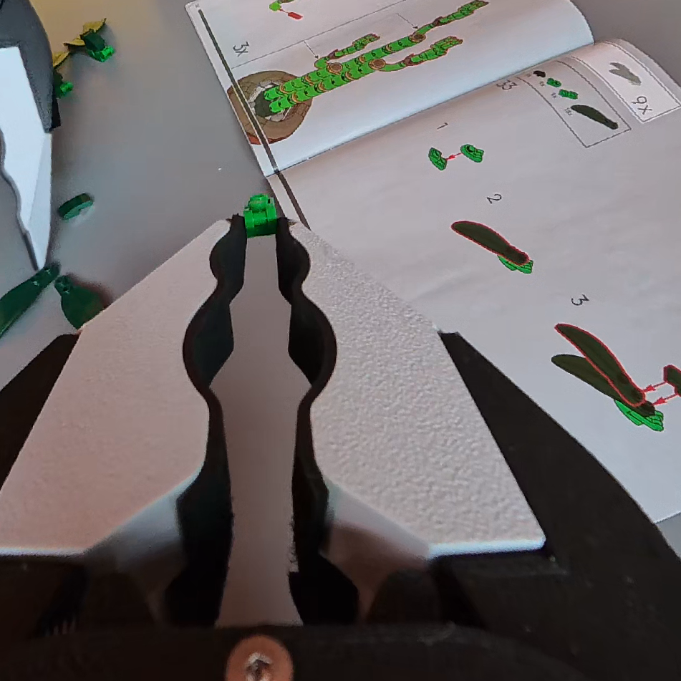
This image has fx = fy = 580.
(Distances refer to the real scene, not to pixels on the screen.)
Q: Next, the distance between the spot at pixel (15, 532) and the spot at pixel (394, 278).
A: Looks like 184 mm.
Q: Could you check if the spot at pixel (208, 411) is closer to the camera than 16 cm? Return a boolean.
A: true
